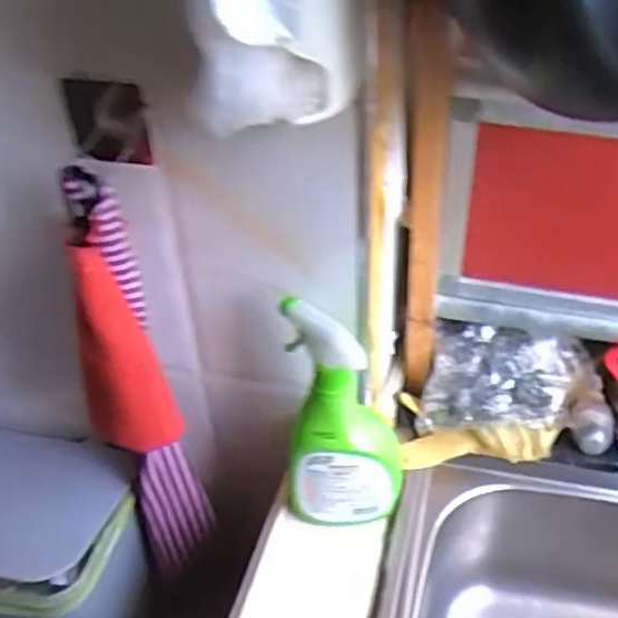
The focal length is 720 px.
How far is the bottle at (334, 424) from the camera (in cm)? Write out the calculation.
Edge pixels: (312, 304), (322, 524)
Actual size: about 19.6 cm
Size in the image = sqrt((322 - 312)^2 + (524 - 304)^2) = 220 px
Depth = focal length * actual size / size in the image = 720 * 19.6 / 220 = 64.1 cm
